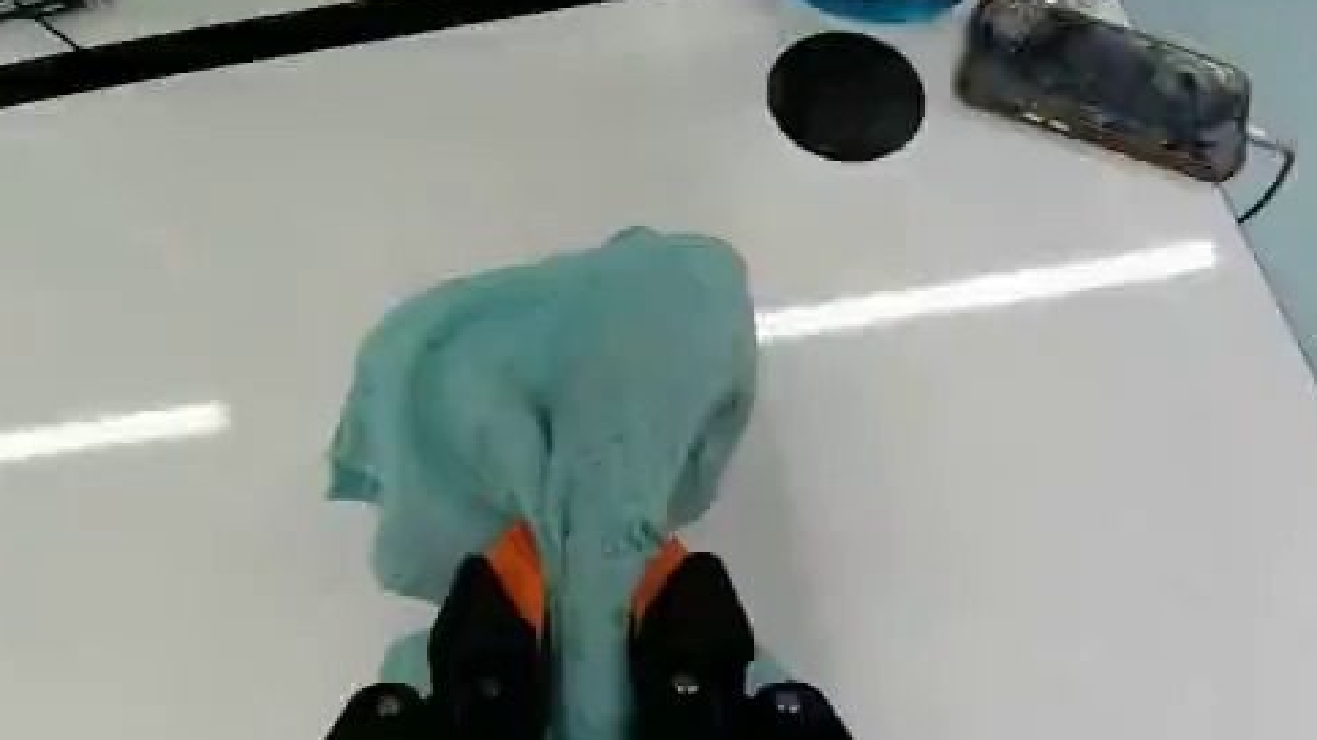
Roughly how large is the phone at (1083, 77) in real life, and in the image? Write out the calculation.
Actual span ≈ 16.2 cm
Edges: (970, 41), (1247, 130)
Apparent span = √((1247 - 970)² + (130 - 41)²) = 291 px
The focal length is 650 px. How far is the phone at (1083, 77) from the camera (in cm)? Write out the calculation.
Distance from the camera = focal length · actual span / apparent span = 650 · 16.2 / 291 = 36.2 cm
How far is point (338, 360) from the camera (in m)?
0.335
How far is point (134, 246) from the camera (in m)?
0.354
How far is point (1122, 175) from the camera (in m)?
0.360
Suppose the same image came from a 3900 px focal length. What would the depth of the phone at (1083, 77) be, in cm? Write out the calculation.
Distance from the camera = focal length · actual span / apparent span = 3900 · 16.2 / 291 = 217.1 cm
